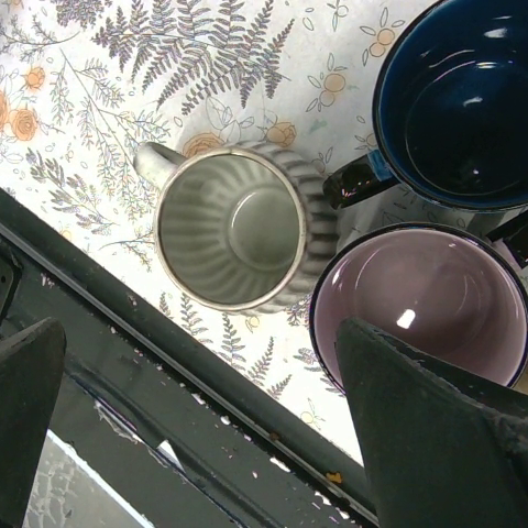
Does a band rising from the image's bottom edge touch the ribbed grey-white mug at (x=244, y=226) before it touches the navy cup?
yes
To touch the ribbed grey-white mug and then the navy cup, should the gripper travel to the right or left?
right
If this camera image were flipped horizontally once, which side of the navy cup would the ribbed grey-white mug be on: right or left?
right
